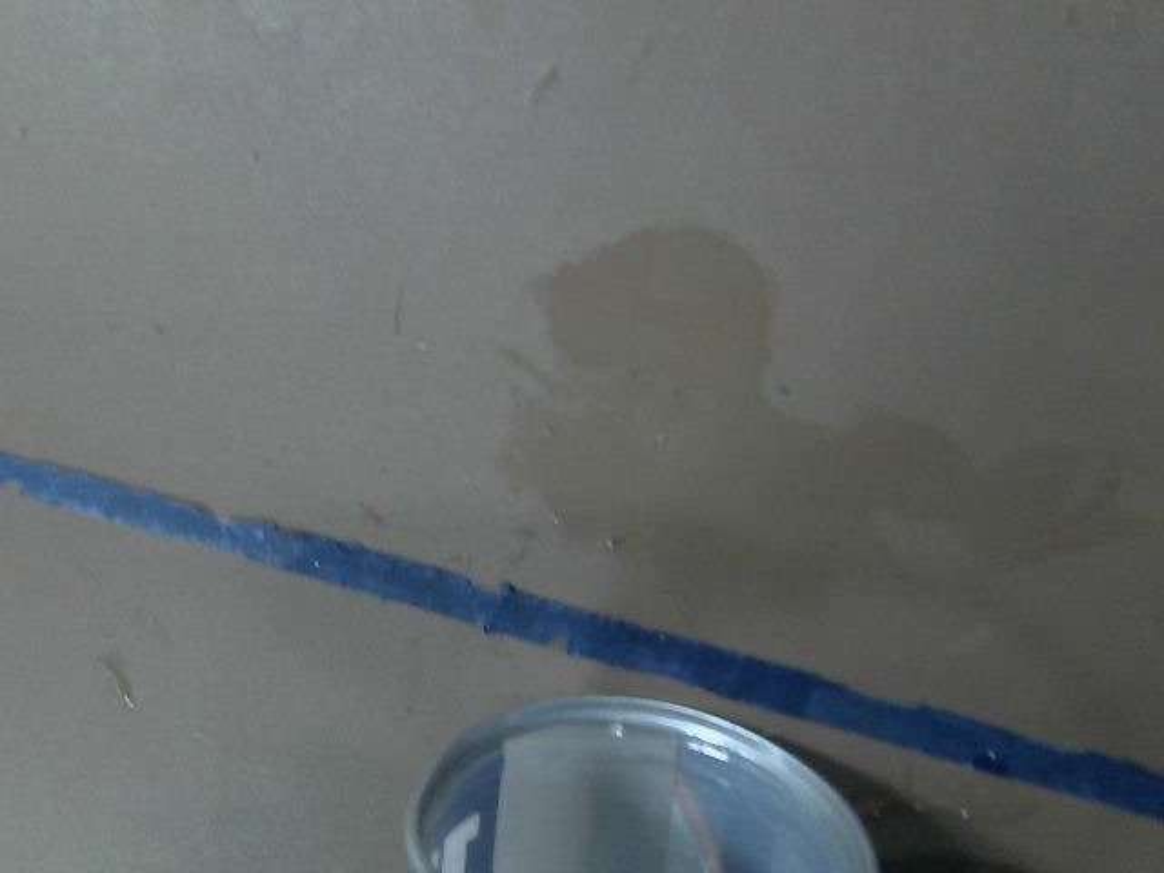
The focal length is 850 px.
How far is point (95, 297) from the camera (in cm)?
19.5
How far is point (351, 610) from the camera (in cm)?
19.0
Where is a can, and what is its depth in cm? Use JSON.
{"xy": [575, 782], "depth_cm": 17.5}
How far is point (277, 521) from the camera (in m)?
0.191
